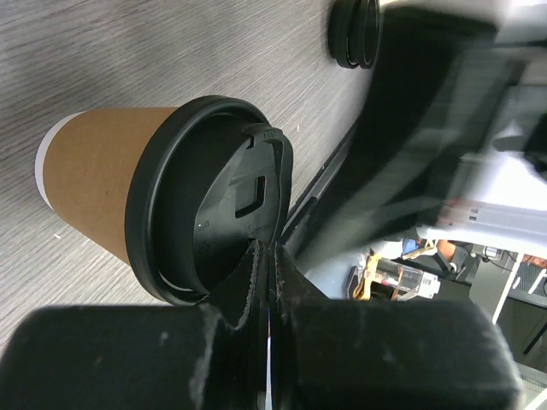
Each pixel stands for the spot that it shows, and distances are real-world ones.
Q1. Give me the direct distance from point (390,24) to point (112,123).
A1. 122 mm.

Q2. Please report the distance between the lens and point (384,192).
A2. 160 mm.

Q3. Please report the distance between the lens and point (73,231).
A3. 181 mm.

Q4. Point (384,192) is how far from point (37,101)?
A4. 166 mm.

